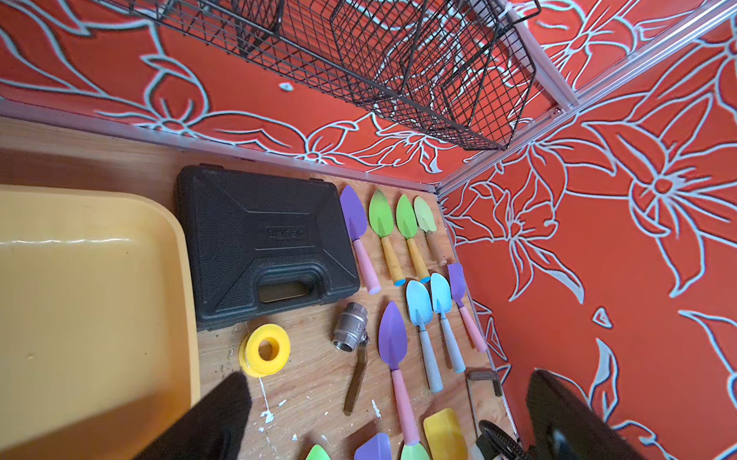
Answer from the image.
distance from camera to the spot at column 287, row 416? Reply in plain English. From the lens, the spot at column 287, row 416 is about 15.5 inches away.
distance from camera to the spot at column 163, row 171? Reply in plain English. From the lens, the spot at column 163, row 171 is about 16.2 inches away.
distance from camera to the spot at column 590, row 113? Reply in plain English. From the lens, the spot at column 590, row 113 is about 24.4 inches away.
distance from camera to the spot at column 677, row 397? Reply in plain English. From the lens, the spot at column 677, row 397 is about 20.4 inches away.
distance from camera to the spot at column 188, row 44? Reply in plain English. From the lens, the spot at column 188, row 44 is about 13.7 inches away.
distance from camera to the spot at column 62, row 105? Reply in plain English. From the lens, the spot at column 62, row 105 is about 14.7 inches away.
